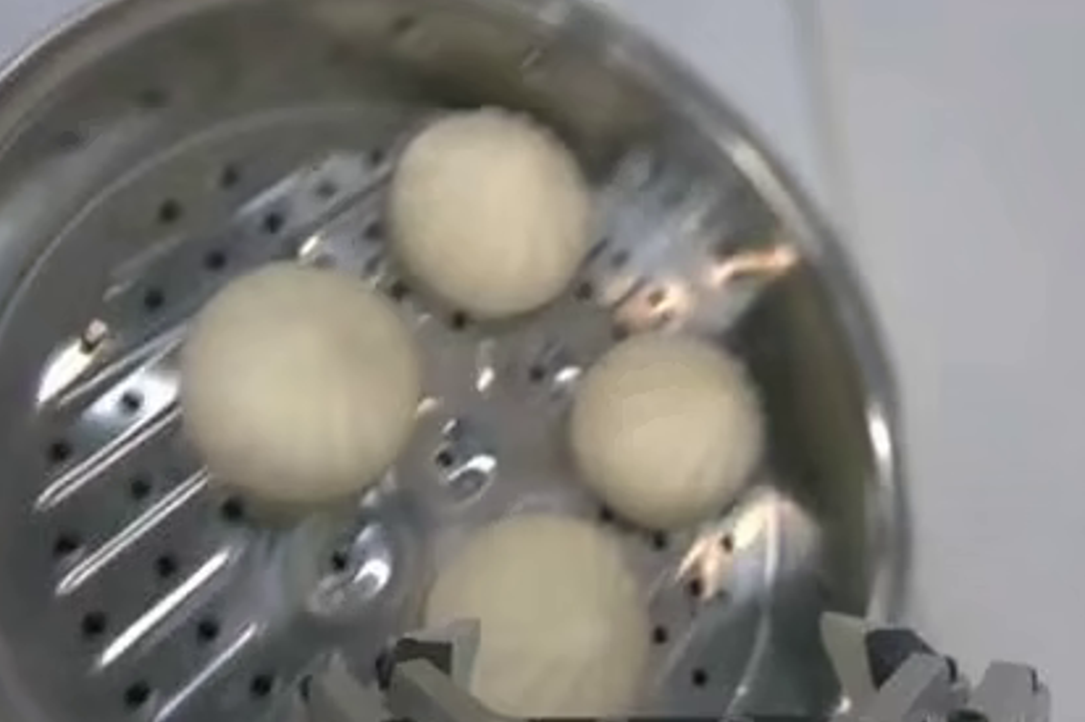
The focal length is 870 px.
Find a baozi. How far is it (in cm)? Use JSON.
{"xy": [298, 382], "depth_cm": 25.0}
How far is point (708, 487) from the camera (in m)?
0.303
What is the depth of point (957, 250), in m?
0.515
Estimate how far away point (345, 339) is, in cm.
25.9
